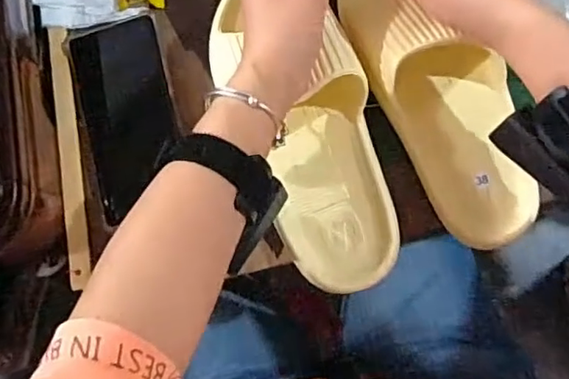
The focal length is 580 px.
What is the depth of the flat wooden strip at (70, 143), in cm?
46.9
